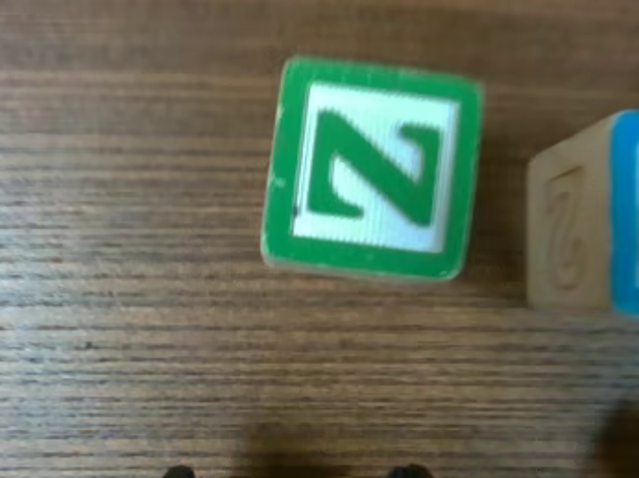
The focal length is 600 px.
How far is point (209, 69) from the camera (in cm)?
12.1
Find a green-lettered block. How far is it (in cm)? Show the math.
Pixel: (370, 187)
Opposite edges: (361, 273), (383, 67)
Span in the image = √((383 − 361)² + (273 − 67)²) = 207 px
Physical span ≈ 3.1 cm
Depth = focal length × physical span / span in the image = 600 × 3.1 / 207 = 9.0 cm
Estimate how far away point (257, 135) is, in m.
0.121
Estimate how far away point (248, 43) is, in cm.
12.1
